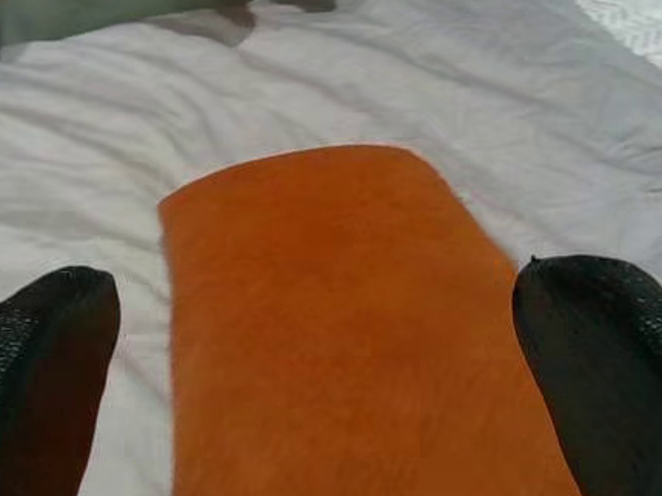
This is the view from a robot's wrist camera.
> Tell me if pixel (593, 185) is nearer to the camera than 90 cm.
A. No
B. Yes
B.
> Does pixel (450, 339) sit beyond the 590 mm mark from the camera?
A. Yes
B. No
B.
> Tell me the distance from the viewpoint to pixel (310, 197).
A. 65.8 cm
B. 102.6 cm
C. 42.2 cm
C.
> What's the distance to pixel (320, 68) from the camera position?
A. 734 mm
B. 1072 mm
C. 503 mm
A.
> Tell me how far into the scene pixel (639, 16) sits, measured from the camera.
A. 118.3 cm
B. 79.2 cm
B.
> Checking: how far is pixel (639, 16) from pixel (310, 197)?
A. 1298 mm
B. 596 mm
B.
